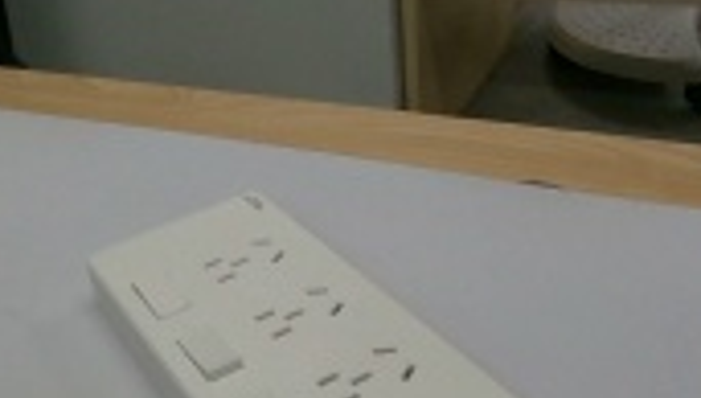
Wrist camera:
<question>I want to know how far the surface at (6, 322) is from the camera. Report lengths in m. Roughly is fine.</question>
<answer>0.38</answer>
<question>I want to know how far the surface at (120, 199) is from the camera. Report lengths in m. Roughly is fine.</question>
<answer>0.46</answer>
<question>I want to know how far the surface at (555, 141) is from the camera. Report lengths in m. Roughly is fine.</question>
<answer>0.52</answer>
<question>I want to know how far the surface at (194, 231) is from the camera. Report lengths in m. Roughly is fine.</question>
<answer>0.38</answer>
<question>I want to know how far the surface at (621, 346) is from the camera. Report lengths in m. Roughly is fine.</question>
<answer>0.34</answer>
